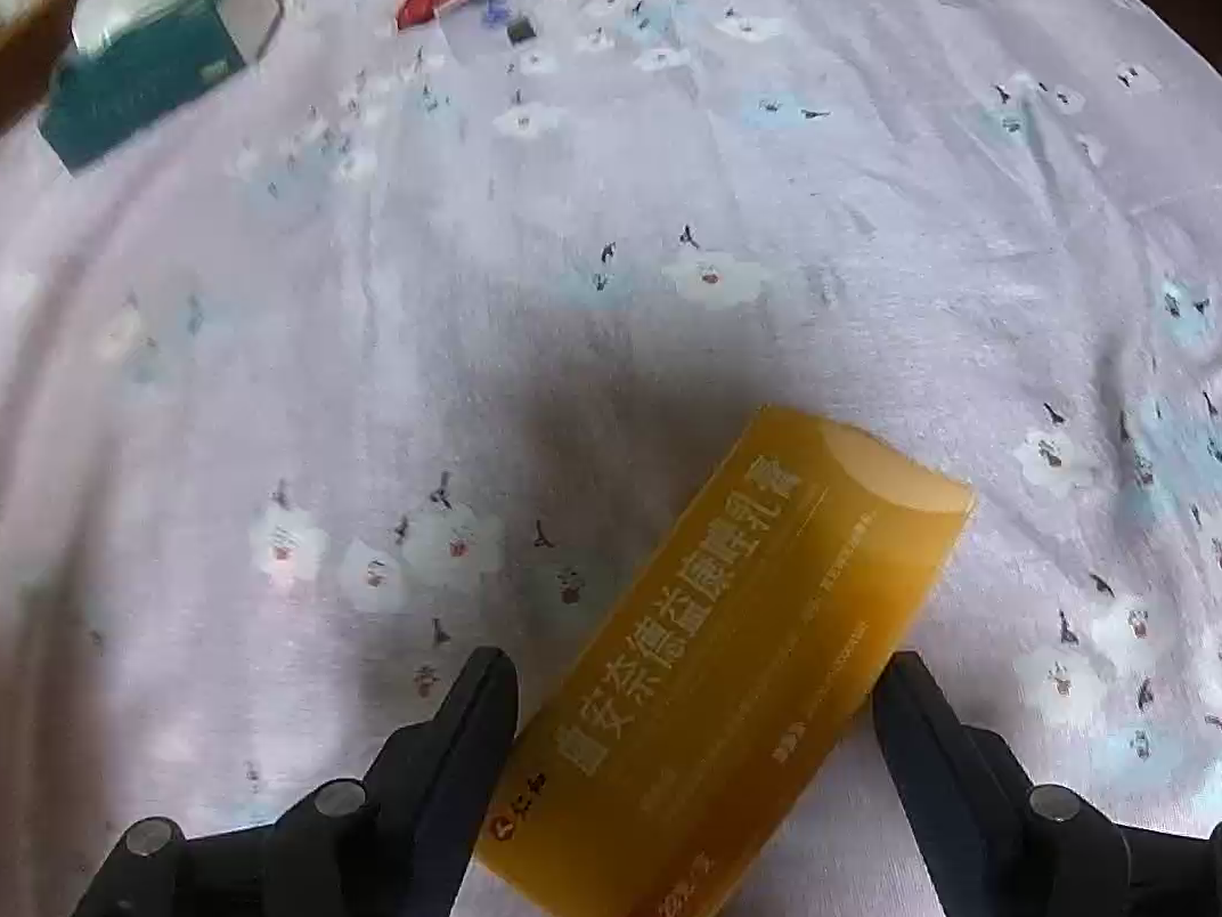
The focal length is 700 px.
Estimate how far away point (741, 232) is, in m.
0.189
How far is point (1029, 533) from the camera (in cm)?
14.5
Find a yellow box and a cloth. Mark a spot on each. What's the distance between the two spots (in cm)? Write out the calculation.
Yellow box: pixel (721, 680), depth ≈ 11.2 cm
Cloth: pixel (353, 382), depth ≈ 17.9 cm
Offset in the image plane ≈ 11.6 cm
Depth offset = 17.9 - 11.2 = 6.7 cm
Distance = √(offset in the image plane² + depth offset²) = √(11.6² + 6.7²) = 13.4 cm
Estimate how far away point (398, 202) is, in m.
0.209
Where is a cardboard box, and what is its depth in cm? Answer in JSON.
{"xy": [195, 63], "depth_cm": 25.1}
